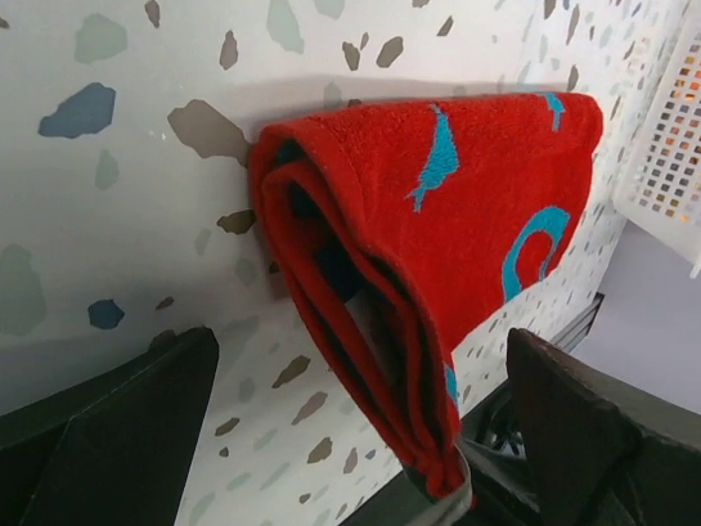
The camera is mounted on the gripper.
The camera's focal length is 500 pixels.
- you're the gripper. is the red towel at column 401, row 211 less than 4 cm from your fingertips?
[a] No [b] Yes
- a
